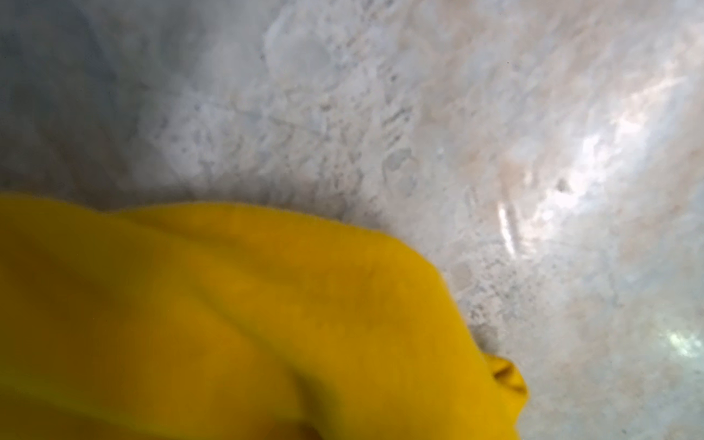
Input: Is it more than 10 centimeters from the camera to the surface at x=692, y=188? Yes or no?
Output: no
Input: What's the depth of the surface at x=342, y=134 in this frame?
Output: about 6.6 centimeters
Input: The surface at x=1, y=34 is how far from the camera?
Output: about 6.7 centimeters
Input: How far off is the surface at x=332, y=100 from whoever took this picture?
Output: about 6.4 centimeters
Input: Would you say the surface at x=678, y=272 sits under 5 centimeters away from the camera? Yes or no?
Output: no
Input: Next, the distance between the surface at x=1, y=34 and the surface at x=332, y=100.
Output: about 5.0 centimeters
